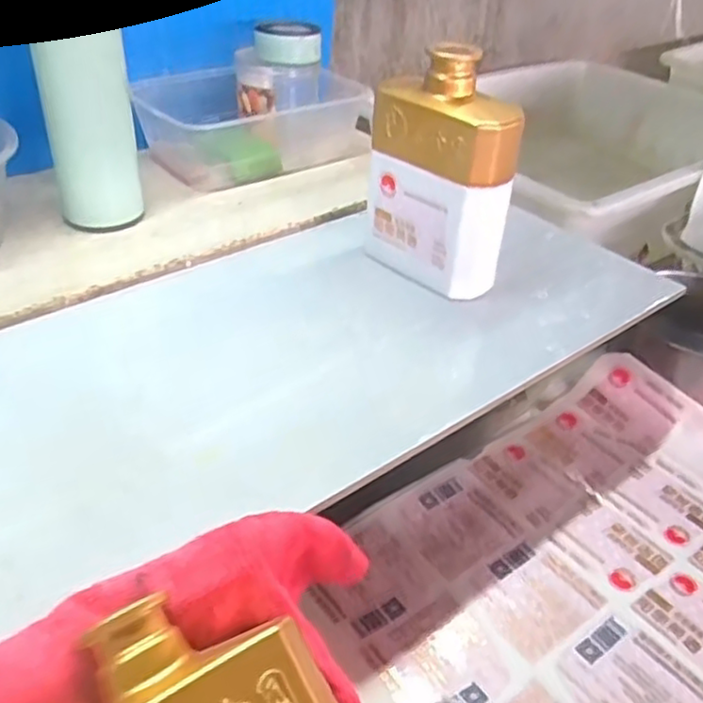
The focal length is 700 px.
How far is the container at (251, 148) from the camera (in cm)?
69.5
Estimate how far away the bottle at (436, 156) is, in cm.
50.8
